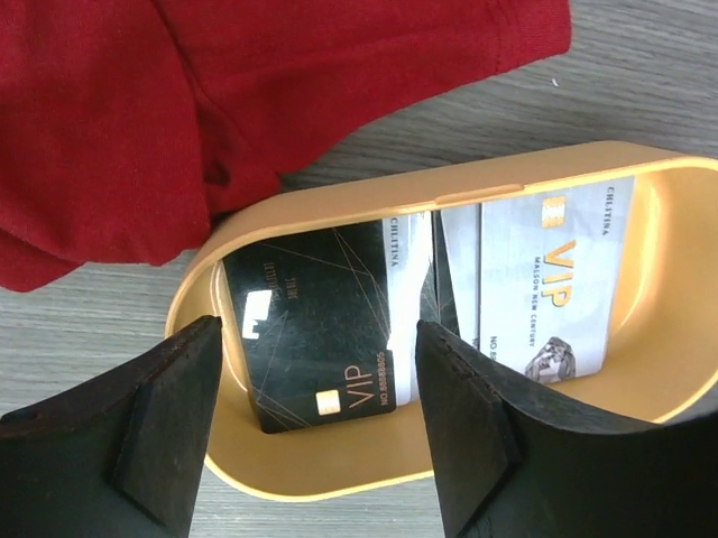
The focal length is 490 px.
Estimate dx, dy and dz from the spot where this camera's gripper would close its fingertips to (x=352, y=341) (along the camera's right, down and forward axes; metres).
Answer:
(0.010, 0.008, 0.029)

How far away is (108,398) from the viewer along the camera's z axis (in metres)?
0.081

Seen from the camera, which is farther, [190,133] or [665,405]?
[665,405]

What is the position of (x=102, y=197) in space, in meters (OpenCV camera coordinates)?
(-0.073, -0.020, 0.133)

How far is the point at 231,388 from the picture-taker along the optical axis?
18.0 centimetres

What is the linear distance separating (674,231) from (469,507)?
13.8 centimetres

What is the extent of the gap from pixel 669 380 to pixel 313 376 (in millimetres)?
132

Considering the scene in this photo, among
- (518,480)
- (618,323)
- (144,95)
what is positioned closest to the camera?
(518,480)

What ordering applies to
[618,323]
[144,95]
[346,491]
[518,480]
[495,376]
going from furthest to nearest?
[618,323] → [346,491] → [144,95] → [495,376] → [518,480]

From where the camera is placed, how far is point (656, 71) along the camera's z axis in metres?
0.175

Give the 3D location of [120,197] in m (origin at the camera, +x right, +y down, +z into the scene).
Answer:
(-0.068, -0.020, 0.133)

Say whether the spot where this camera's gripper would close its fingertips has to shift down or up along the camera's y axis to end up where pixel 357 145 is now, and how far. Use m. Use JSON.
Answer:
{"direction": "up", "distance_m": 0.061}

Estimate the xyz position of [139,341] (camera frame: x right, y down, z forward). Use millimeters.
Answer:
(-84, 28, 179)

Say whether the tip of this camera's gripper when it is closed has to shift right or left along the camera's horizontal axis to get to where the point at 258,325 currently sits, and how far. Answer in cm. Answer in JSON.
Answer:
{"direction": "left", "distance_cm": 2.2}

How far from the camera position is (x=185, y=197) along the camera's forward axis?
13.4 cm

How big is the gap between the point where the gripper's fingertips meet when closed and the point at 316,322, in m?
0.023

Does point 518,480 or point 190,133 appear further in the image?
point 190,133

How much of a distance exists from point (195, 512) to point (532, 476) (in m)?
0.200

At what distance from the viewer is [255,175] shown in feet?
0.483

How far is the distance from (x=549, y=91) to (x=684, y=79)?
0.167ft

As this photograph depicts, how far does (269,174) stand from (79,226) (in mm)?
58

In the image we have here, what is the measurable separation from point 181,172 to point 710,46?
0.183 meters

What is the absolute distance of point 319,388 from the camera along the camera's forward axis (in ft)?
0.601

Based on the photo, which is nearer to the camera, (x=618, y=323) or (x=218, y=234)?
(x=218, y=234)

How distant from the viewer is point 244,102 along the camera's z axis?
146 millimetres

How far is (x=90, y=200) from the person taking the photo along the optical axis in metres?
0.133

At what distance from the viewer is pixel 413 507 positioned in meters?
0.242
